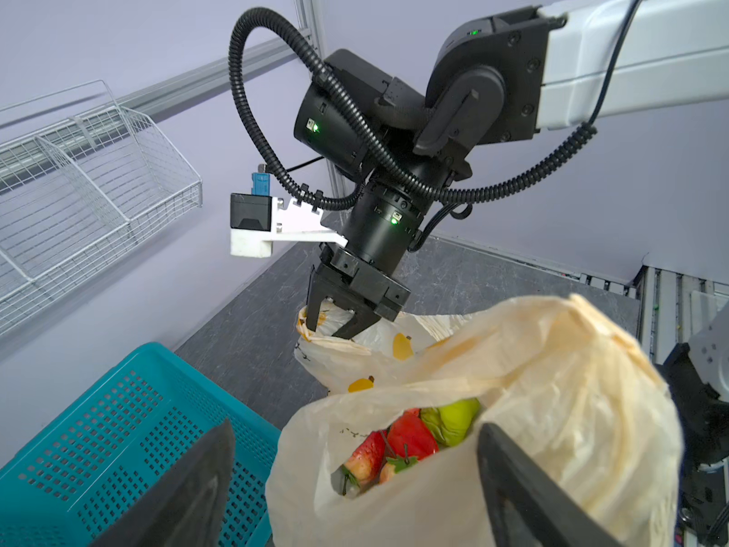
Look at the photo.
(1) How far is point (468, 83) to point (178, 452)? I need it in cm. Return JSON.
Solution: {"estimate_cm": 58.1}
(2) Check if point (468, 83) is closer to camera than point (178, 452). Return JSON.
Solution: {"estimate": true}
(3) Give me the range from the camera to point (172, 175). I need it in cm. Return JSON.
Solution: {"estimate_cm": 49.7}
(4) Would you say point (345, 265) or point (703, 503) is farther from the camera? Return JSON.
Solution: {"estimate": "point (703, 503)"}
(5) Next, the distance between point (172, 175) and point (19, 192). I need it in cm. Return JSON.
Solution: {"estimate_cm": 18.8}
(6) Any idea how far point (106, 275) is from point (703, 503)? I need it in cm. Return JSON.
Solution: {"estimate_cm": 86.5}
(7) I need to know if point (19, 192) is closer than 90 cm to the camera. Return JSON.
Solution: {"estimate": true}
